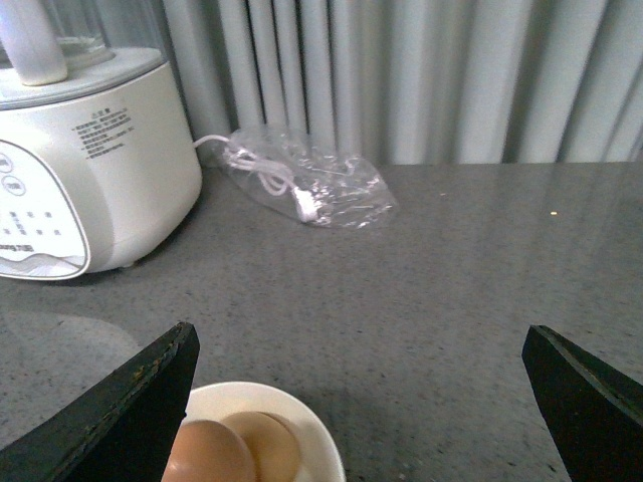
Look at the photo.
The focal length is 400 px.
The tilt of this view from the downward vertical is 56 deg.
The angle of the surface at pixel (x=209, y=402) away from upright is 39 deg.
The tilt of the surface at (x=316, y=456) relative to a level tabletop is 62 deg.
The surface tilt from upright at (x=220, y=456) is 39 deg.
